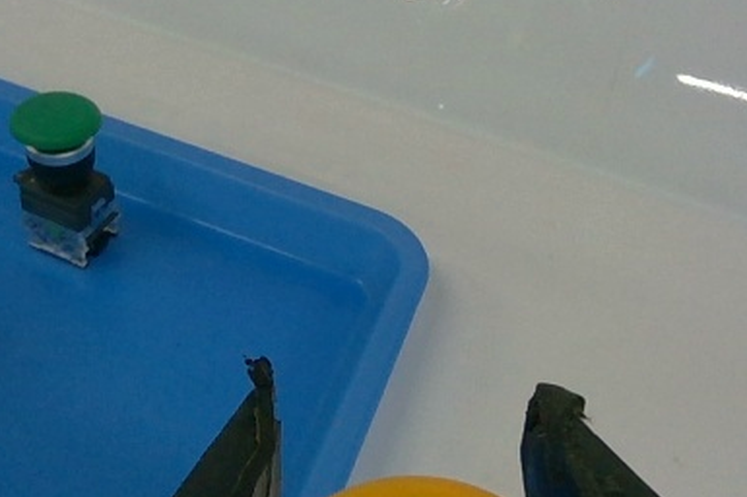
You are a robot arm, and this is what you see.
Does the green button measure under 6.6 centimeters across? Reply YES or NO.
YES.
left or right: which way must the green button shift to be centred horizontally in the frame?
right
